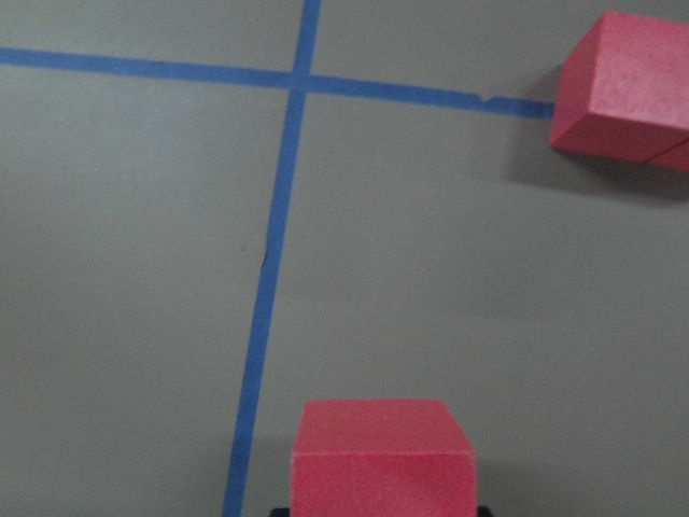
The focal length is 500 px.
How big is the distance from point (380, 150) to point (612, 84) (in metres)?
0.12

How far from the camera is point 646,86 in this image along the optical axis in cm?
22.4

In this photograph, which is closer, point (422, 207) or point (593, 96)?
point (593, 96)

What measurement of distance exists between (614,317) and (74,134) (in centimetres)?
31.3

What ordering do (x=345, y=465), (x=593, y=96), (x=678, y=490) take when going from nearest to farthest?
(x=345, y=465)
(x=593, y=96)
(x=678, y=490)

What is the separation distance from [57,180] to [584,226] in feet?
0.96

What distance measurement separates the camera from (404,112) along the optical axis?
27.8cm

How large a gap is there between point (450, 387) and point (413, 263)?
6.8 cm

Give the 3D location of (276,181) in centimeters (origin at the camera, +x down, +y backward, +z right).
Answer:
(-4.4, -27.7, -3.8)

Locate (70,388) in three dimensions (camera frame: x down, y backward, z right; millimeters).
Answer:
(69, -271, -149)

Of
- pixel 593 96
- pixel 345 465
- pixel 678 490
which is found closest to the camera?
pixel 345 465

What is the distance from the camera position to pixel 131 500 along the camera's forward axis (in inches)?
10.41

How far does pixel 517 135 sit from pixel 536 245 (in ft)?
0.20

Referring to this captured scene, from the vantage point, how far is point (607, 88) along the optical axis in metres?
0.22

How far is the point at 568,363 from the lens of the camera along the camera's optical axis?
0.26m

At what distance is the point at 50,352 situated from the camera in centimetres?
27.3

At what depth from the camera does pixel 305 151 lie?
0.28m

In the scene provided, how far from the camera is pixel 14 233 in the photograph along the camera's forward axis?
0.916 ft

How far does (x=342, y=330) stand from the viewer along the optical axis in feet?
0.88

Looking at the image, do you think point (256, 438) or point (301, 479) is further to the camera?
point (256, 438)

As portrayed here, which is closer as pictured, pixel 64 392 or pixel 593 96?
pixel 593 96

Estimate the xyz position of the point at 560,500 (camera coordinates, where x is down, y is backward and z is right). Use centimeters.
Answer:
(12.4, -25.7, 11.1)

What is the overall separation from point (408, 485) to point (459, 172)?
0.602 ft
